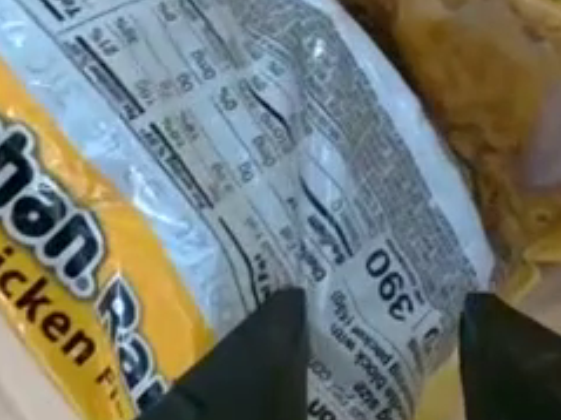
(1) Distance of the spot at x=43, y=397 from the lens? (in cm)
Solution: 26.6 cm
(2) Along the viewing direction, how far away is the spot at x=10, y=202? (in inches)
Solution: 4.2 in
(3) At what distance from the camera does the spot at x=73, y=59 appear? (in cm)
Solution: 10.7 cm
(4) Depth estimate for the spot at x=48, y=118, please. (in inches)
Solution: 4.1 in
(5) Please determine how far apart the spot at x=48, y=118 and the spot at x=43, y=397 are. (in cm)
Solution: 18.7 cm
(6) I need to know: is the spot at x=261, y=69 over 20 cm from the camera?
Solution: no
